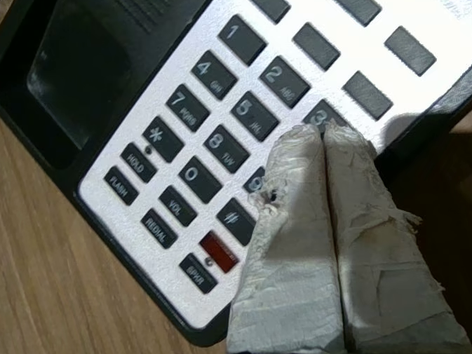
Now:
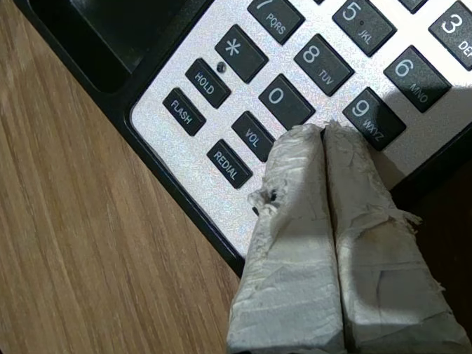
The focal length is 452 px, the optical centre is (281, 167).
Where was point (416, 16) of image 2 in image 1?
[293, 111]
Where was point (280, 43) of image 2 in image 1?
[192, 131]
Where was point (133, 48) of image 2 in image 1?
[82, 129]
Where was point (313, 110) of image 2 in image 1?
[219, 186]
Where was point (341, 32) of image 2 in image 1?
[238, 123]
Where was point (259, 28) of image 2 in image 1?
[175, 119]
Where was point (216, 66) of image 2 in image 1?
[144, 149]
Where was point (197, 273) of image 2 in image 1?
[146, 318]
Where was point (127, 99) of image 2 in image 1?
[76, 174]
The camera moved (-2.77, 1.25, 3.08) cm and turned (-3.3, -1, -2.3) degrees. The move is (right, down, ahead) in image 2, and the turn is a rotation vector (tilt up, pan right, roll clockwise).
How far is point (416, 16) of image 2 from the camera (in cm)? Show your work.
In image 1: (293, 111)
Lens distortion: small
With the camera's turn undone = (293, 111) rotated by (3.3, 1, 2.3) degrees = (304, 85)
Shift in x = 304 − 416 = -112 px
Pixels from centre = 304 − 281 = 23 px
Depth = (focal length × move right − pixels from centre × move ahead) ÷ shift = (452 × (-2.77) − 23 × 3.08) ÷ (-112) = (-1252.04 − 70.84) ÷ (-112) = -1322.88 ÷ (-112) = 11.8 cm
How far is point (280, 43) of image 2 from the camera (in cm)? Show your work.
In image 1: (192, 131)
Lens distortion: small
With the camera's turn undone = (192, 131) rotated by (3.3, 1, 2.3) degrees = (202, 101)
Shift in x = 202 − 280 = -78 px
Pixels from centre = 202 − 281 = -79 px
Depth = (focal length × move right − pixels from centre × move ahead) ÷ shift = (452 × (-2.77) − (-79) × 3.08) ÷ (-78) = (-1252.04 − (-243.32)) ÷ (-78) = -1008.72 ÷ (-78) = 12.9 cm
